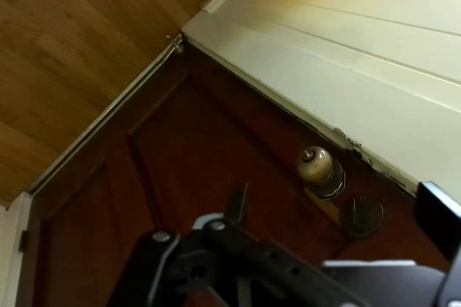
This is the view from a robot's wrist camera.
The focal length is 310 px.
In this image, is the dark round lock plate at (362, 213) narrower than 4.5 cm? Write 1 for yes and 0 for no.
0
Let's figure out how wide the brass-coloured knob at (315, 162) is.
~5 cm
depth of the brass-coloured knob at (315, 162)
~44 cm
